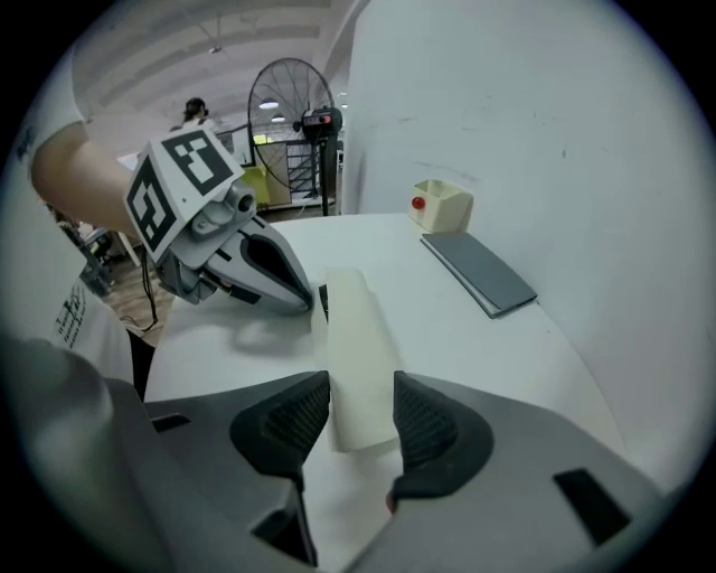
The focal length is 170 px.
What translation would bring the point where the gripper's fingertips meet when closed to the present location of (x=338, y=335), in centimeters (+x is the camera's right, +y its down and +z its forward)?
(-1.0, -1.1, 3.2)

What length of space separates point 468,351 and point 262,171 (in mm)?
2598

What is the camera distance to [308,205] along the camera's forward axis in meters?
2.69

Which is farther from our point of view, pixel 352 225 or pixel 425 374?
pixel 352 225

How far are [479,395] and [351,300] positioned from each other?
12.4 cm

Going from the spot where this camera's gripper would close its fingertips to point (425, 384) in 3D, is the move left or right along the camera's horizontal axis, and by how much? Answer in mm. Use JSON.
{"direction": "right", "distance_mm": 44}

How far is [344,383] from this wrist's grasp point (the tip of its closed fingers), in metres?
0.02

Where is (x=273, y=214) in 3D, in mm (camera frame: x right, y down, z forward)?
(-1414, -1184, 2516)

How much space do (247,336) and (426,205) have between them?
448 millimetres

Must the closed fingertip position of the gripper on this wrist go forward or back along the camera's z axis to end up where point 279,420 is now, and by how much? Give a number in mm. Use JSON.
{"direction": "back", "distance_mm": 49}

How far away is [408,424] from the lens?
3.10 inches

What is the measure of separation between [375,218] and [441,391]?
1.421 feet

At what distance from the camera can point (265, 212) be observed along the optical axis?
2.53 m

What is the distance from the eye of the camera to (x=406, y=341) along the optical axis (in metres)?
0.19

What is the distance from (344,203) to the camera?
1697 mm

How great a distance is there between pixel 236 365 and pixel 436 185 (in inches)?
22.85

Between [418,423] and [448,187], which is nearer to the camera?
[418,423]

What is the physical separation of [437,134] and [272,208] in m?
2.81

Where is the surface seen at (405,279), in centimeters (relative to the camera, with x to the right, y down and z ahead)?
(7.5, -1.0, 26.8)

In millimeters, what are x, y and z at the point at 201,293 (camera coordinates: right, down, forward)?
(-181, 9, 154)

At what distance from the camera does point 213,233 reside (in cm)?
11.6

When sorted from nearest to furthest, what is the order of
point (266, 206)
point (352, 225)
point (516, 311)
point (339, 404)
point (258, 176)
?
1. point (339, 404)
2. point (516, 311)
3. point (352, 225)
4. point (258, 176)
5. point (266, 206)

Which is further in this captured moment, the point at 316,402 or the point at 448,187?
the point at 448,187

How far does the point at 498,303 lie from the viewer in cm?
21.4

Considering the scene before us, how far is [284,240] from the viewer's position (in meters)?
0.19

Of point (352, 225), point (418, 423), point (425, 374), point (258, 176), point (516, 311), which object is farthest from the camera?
point (258, 176)

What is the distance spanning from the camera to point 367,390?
4.43 inches
